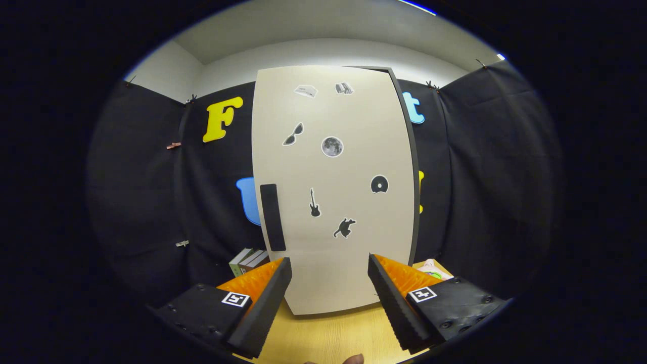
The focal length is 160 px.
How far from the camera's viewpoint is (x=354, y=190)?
31.7 centimetres

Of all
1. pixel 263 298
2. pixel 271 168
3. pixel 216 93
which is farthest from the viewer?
pixel 216 93

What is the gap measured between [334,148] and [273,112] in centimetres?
15.0

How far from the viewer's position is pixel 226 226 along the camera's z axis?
72.8 centimetres

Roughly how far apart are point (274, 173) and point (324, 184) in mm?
96

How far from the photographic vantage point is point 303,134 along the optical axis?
0.969 feet

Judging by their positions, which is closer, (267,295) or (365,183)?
(267,295)

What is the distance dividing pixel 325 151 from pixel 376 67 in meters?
0.328

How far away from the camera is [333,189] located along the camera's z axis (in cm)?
31.0

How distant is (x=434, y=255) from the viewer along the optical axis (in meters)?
0.943

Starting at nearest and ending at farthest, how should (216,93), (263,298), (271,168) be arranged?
(263,298), (271,168), (216,93)

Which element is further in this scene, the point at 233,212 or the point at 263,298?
the point at 233,212

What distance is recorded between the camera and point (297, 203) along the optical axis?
298 mm

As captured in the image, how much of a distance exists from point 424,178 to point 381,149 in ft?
2.449

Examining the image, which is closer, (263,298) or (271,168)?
(263,298)

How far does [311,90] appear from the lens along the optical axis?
29.3 cm

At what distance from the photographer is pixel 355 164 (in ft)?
1.035

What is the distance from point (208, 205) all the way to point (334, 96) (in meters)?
0.857

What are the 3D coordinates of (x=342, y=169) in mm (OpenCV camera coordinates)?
(28, -34, 311)

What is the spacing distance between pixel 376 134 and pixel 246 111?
0.734 metres

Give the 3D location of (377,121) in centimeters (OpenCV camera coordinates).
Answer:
(10.9, -16.0, 32.1)

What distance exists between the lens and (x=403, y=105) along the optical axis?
0.332 metres

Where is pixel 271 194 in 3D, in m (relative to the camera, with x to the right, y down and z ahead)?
(-0.103, 0.021, 0.285)
